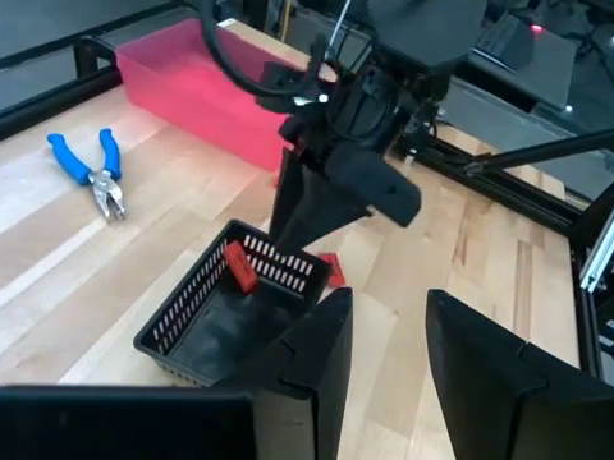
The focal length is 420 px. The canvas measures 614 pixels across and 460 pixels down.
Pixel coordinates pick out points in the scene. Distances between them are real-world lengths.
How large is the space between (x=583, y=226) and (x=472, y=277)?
268 mm

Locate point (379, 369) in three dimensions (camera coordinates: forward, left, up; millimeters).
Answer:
(413, -74, -142)

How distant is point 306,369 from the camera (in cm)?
6.3

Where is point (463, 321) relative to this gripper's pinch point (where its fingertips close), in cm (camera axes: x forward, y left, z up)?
(-2.6, -1.1, 0.2)

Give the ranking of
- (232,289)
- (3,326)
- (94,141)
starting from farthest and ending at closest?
1. (94,141)
2. (232,289)
3. (3,326)

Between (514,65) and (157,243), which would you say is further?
(514,65)

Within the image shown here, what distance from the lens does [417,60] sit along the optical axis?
23.9 centimetres

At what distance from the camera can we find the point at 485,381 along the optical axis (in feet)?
0.22

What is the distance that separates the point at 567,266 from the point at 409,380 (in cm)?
37.8

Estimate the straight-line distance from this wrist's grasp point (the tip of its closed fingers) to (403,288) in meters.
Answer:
0.40

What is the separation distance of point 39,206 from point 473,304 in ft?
1.64

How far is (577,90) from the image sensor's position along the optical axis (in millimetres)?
3245

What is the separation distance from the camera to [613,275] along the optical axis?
0.67 meters

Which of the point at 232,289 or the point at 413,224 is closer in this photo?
the point at 232,289

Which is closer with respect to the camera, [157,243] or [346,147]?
[346,147]

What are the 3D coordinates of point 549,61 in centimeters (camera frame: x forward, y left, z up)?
(110.7, -68.7, 47.8)

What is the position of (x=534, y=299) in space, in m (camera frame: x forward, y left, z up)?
(0.540, -0.313, -0.096)

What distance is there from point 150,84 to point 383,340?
43.9cm

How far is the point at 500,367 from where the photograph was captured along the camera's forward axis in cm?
6.2

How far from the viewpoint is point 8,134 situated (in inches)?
19.73

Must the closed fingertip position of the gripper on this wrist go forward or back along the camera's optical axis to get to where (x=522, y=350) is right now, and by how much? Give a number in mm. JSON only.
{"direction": "back", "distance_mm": 40}

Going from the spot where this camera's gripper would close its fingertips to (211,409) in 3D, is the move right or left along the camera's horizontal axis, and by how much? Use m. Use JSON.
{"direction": "left", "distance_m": 0.029}

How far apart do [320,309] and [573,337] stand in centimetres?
56.2

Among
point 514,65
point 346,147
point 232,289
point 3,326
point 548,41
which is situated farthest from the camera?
point 548,41

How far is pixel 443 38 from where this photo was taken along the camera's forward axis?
0.23 meters

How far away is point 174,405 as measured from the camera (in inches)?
1.42

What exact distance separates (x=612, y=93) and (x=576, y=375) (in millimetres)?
4068
